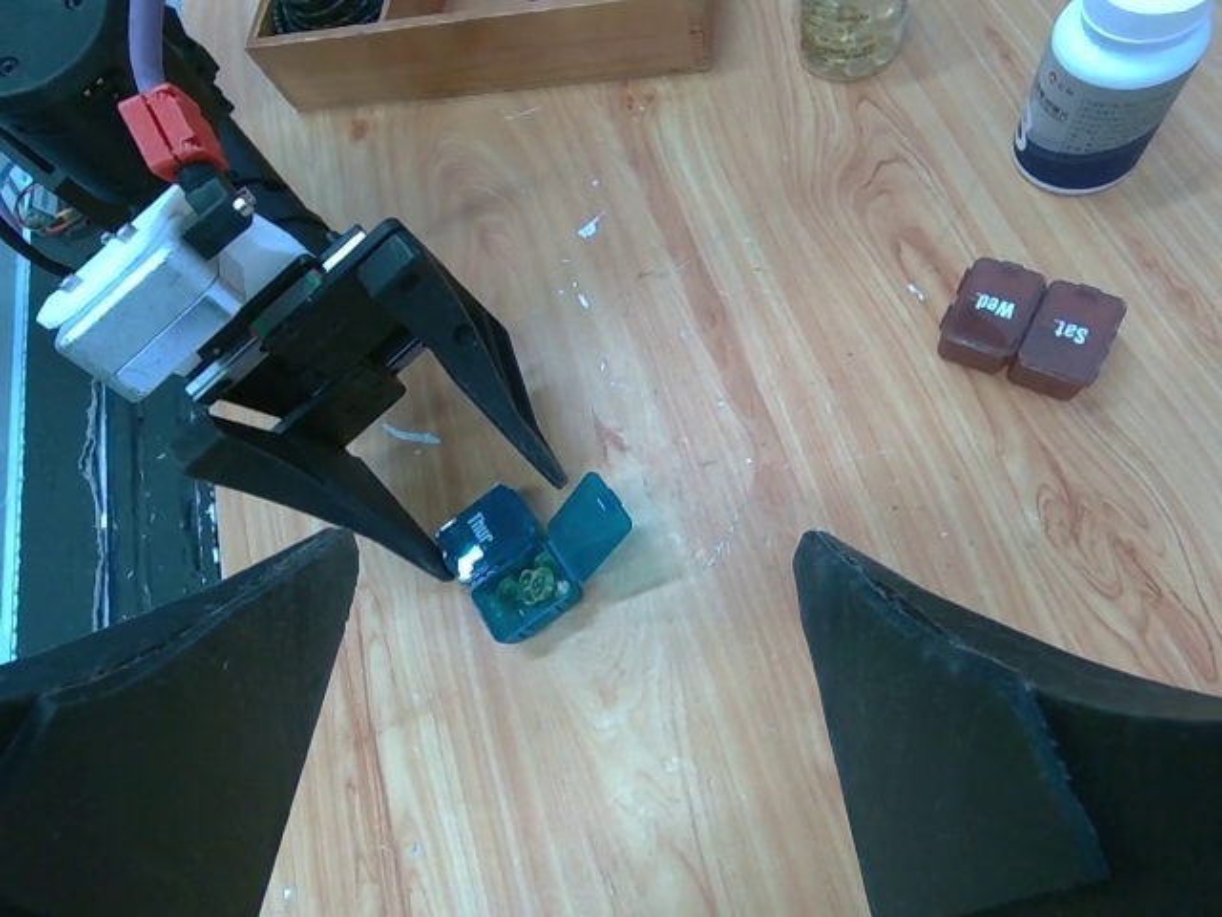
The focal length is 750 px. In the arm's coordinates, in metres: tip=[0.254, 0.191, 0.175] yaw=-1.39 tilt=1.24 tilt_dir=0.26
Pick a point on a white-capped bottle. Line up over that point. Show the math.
White-capped bottle: pixel (1117, 62)
Where the gripper would land: (676, 643)
Offset right in the picture ≈ 0.173 m
Offset up in the picture ≈ 0.190 m
Picture right, in the arm's axes = (cos(yaw), sin(yaw)) = (cos(-1.39), sin(-1.39)) = (0.180, -0.984)
Picture up, in the arm's axes = (-sin(yaw), cos(yaw)) = (0.984, 0.180)
Move = offset right × picture right + offset up × picture up = 0.173 × (0.180, -0.984) + 0.190 × (0.984, 0.180) = (0.218, -0.136) m
Target = tip + move = (0.254, 0.191) + (0.218, -0.136) = (0.472, 0.055) m
Distance to move = √(0.218² + (-0.136)²) = 0.257 m
Lined up to begin with (within 0.02 m)? 0.257 ≥ 0.02, so no
